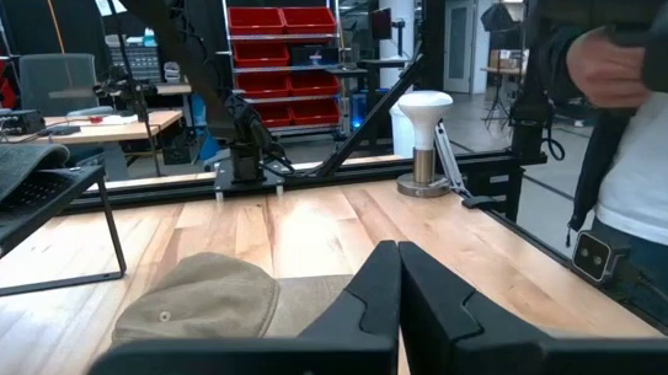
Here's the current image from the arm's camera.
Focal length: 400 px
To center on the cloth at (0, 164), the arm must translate left.
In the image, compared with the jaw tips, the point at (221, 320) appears lower.
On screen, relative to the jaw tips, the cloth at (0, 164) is higher.
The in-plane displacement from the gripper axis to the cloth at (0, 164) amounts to 320 mm to the left and 36 mm down.
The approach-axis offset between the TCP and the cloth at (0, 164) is 226 mm.
